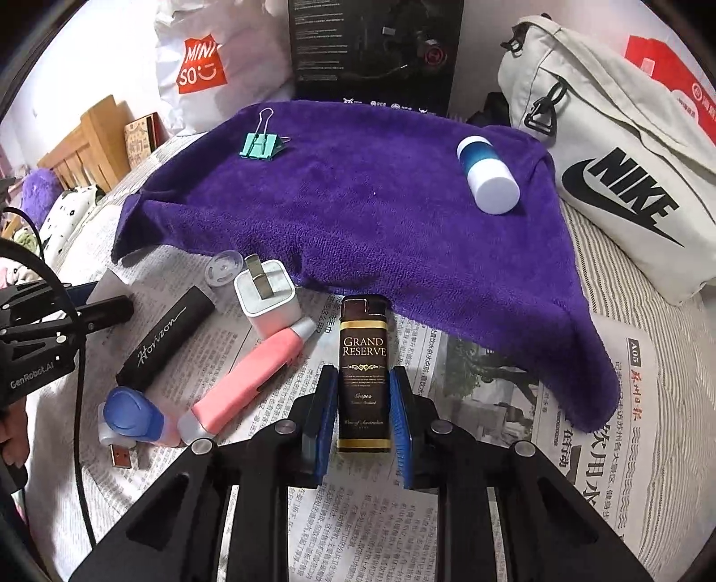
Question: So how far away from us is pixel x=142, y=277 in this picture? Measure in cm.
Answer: 15.9 centimeters

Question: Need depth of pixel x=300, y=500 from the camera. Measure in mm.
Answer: 94 millimeters

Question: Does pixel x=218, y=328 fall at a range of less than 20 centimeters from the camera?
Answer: Yep

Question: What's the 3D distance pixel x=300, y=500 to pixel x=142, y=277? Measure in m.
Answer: 0.187 meters

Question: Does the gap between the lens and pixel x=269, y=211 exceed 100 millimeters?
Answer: Yep

